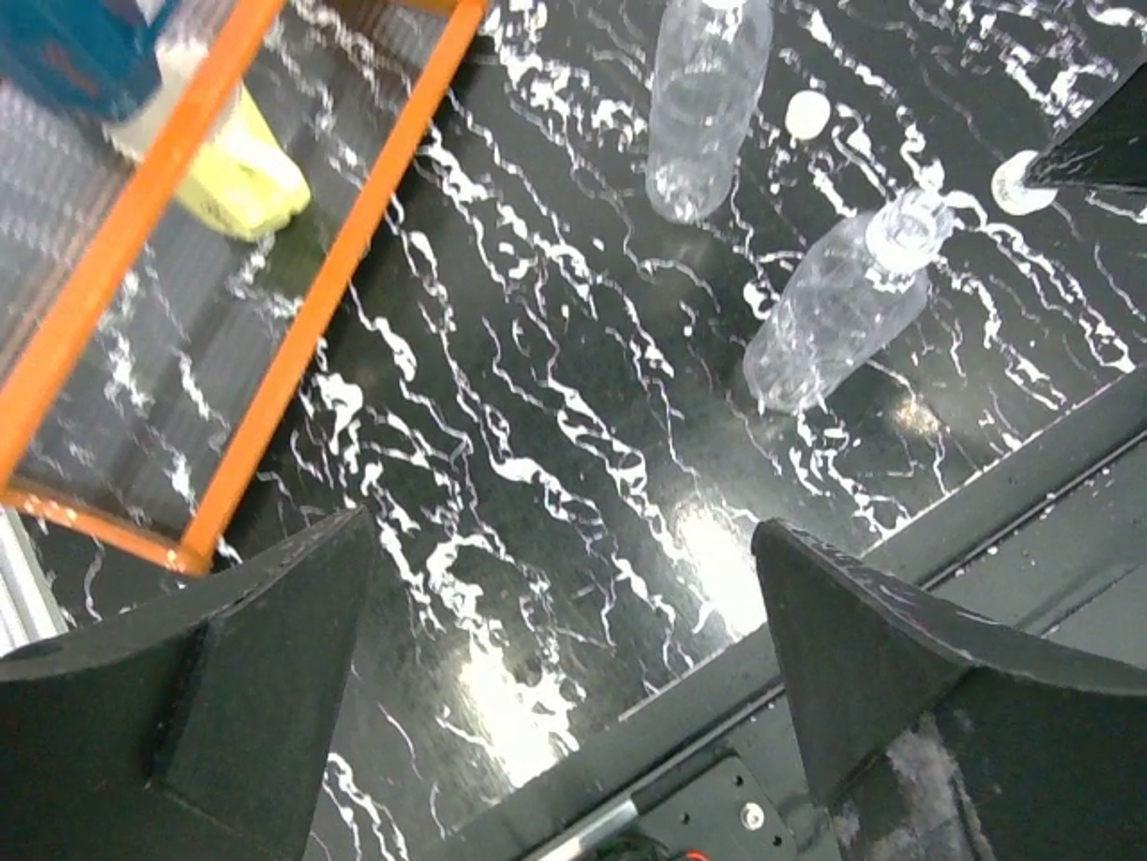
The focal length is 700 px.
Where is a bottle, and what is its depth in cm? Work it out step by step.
Position in the image: (857, 287)
Opposite edges: (809, 253), (888, 343)
Size in the image = √((888 - 809)² + (343 - 253)²) = 120 px
Real size ≈ 6.2 cm
Distance from the camera = focal length × real size / size in the image = 700 × 6.2 / 120 = 36.2 cm
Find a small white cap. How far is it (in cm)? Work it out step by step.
Position in the image: (807, 117)
Opposite edges: (785, 114), (830, 114)
Size in the image = 830 - 785 = 45 px
Real size ≈ 3.4 cm
Distance from the camera = focal length × real size / size in the image = 700 × 3.4 / 45 = 52.9 cm
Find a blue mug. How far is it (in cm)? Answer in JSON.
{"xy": [81, 54], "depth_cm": 32.6}
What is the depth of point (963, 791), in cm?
8.0
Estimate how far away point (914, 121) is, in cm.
54.6
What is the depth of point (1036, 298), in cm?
51.0
